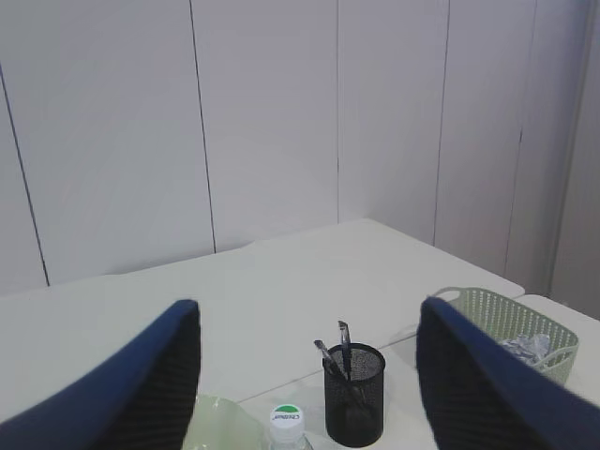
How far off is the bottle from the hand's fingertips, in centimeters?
33.5
